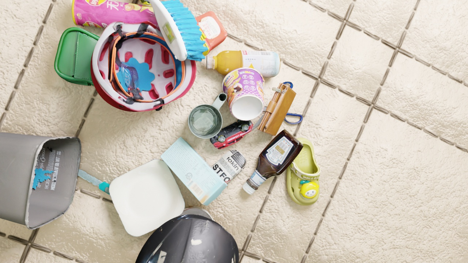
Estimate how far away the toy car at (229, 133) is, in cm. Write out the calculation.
Opposite edges: (212, 144), (252, 123)
Real size: about 12.0 cm
Apparent size = sqrt((252 - 212)^2 + (144 - 123)^2) = 45 px
Focal length: about 340 px
Depth = focal length * real size / apparent size = 340 * 12.0 / 45 = 90.7 cm
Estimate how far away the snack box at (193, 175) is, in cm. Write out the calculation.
Opposite edges: (169, 146), (217, 197)
Real size: about 17.6 cm
Apparent size = sqrt((217 - 169)^2 + (197 - 146)^2) = 70 px
Depth = focal length * real size / apparent size = 340 * 17.6 / 70 = 85.5 cm
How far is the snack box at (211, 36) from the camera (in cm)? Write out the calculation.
Opposite edges: (207, 12), (215, 47)
Real size: about 9.2 cm
Apparent size = sqrt((215 - 207)^2 + (47 - 12)^2) = 36 px
Depth = focal length * real size / apparent size = 340 * 9.2 / 36 = 86.9 cm
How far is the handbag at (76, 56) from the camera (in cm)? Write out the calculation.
Opposite edges: (78, 27), (71, 83)
Real size: about 13.7 cm
Apparent size = sqrt((78 - 71)^2 + (83 - 27)^2) = 56 px
Depth = focal length * real size / apparent size = 340 * 13.7 / 56 = 83.2 cm
